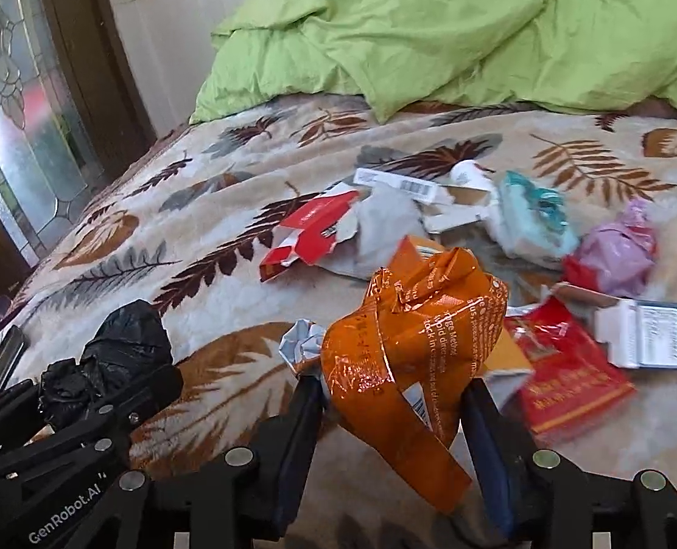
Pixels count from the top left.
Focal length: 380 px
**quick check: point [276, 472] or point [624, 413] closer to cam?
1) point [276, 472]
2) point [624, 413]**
1

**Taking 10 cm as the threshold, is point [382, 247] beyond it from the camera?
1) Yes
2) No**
1

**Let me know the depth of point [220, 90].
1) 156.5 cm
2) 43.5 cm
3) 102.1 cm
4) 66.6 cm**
4

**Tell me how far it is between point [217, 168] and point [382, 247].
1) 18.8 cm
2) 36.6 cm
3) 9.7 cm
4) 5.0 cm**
2

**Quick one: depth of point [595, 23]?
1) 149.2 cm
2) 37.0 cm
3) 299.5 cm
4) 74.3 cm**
2

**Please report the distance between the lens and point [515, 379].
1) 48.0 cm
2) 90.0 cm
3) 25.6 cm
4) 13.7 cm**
4

